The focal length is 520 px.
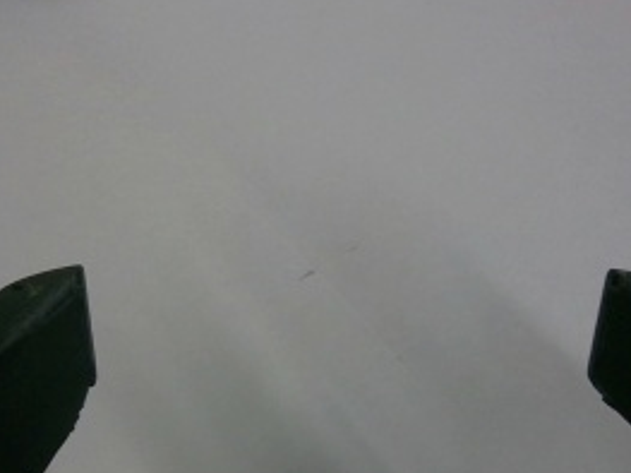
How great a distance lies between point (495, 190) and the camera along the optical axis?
0.20m

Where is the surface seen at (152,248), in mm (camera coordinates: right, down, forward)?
(-60, 5, 191)

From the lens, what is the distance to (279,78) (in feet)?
0.80

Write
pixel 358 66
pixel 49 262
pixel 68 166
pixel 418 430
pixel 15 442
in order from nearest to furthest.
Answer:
pixel 15 442, pixel 418 430, pixel 49 262, pixel 68 166, pixel 358 66

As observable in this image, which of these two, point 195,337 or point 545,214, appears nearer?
point 195,337

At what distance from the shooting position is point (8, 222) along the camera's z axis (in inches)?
7.83

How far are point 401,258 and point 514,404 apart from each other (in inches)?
2.36

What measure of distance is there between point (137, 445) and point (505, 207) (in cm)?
15.2

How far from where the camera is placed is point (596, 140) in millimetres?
218

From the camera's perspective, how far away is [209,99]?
0.24m

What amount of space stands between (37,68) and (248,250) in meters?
0.15

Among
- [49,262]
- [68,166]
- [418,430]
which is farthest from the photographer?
[68,166]

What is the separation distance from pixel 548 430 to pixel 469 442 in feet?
0.08

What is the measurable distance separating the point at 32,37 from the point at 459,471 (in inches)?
10.96

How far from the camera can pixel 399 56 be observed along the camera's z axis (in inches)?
9.87

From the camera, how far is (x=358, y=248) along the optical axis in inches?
7.47

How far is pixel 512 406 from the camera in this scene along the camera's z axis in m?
0.16

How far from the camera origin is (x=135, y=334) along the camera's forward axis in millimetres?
172

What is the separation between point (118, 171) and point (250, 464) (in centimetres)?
12.9

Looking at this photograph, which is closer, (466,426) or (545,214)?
(466,426)

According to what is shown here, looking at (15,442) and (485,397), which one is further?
(485,397)

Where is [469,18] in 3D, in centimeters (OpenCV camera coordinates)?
(7.6, -10.9, 26.6)

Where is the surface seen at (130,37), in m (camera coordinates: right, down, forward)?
(-0.094, -0.101, 0.264)
